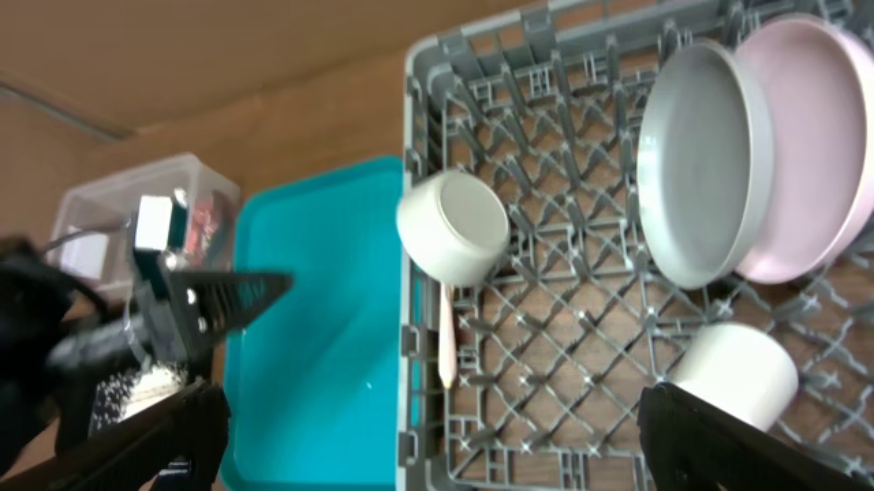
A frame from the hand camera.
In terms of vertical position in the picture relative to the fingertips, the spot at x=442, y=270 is further up.
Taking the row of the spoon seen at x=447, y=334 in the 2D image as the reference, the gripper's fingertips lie below it.
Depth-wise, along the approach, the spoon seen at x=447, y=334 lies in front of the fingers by 30.6 cm.
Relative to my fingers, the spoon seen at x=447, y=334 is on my right.
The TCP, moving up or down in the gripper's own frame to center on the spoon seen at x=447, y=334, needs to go 20.5 cm down.
